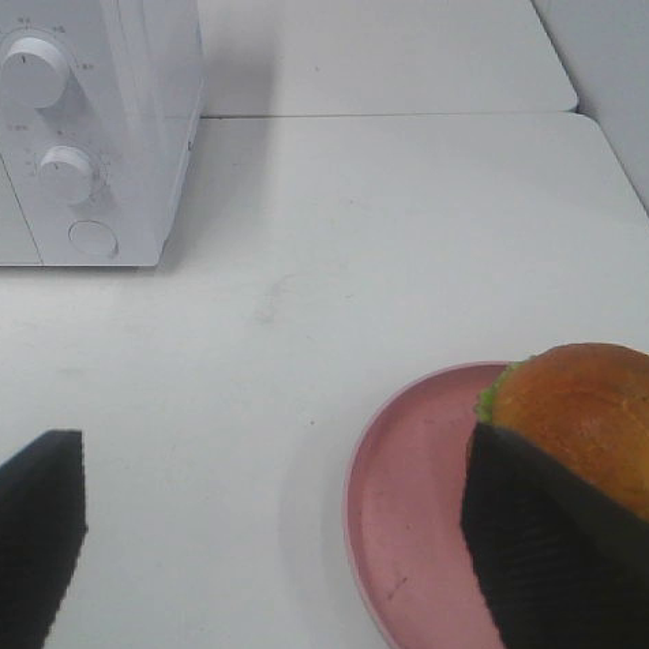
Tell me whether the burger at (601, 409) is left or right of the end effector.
right
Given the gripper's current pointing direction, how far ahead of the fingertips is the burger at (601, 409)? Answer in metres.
0.182 metres
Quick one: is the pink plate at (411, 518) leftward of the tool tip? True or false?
false
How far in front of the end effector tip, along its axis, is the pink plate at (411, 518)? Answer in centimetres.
22.4 centimetres
